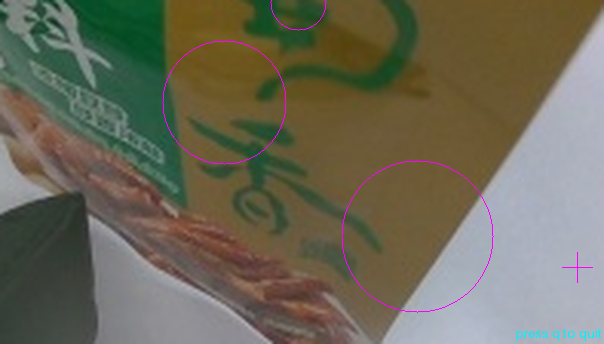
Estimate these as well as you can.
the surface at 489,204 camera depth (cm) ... 27
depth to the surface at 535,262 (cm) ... 25
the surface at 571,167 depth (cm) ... 27
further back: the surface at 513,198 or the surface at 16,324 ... surface at 513,198
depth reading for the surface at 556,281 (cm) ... 25
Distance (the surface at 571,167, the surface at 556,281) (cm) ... 5
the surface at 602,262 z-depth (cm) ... 25
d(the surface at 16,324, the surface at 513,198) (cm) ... 23
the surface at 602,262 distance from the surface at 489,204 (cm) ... 5
